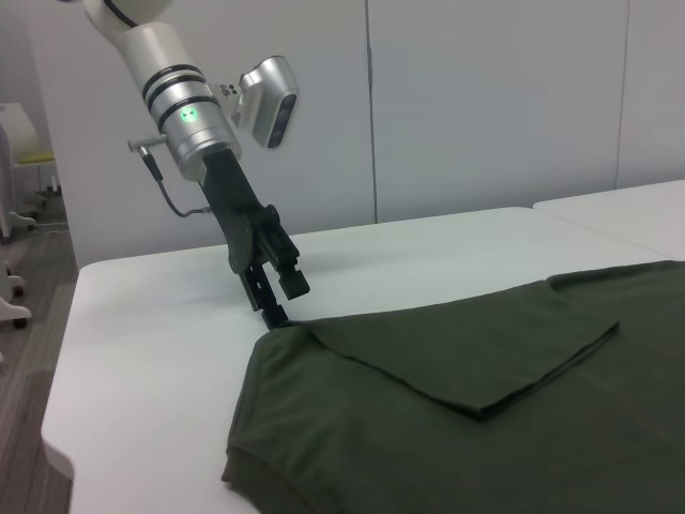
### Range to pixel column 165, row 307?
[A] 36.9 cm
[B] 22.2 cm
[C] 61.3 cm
C

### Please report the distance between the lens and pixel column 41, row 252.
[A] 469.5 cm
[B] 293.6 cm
B

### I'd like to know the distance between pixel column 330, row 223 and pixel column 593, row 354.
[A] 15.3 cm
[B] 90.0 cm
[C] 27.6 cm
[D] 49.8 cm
D

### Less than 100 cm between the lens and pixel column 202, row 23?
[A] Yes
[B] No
A

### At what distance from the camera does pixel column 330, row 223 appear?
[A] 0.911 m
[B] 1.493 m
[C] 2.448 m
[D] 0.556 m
A

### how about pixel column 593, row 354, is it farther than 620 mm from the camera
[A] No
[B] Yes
A

